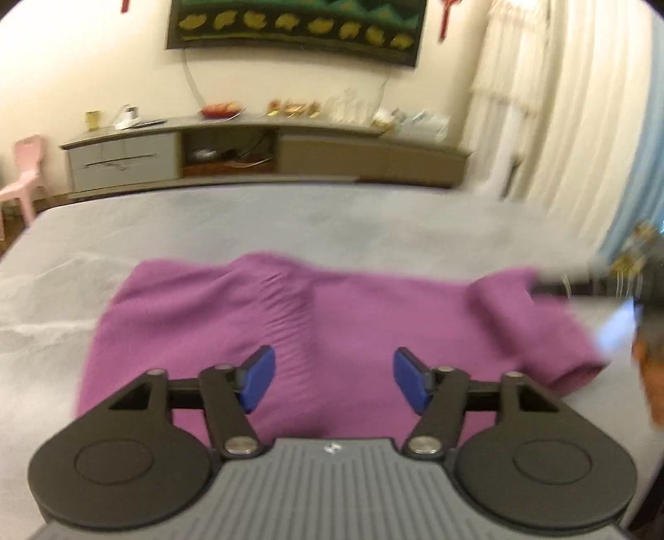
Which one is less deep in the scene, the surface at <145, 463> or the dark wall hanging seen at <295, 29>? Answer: the surface at <145, 463>
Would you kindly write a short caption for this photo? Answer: A purple garment lies spread across a pale grey surface in front of a robot gripper.
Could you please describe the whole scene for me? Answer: A purple piece of clothing or fabric is laid out on a wide, pale grey surface, with a black gripper with blue fingertips in the foreground. Behind it, a long low cabinet holds assorted small items beneath a dark wall hanging. Pale curtains hang on the right, and a pink chair stands on the left.
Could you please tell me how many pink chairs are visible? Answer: There is one pink chair visible.
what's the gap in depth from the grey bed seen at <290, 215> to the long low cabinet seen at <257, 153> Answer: approximately 46.1 inches
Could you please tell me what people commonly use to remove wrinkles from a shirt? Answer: An iron or a steamer.
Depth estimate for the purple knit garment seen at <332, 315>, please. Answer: approximately 10.2 inches
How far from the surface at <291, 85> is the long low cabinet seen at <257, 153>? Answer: approximately 18.7 inches
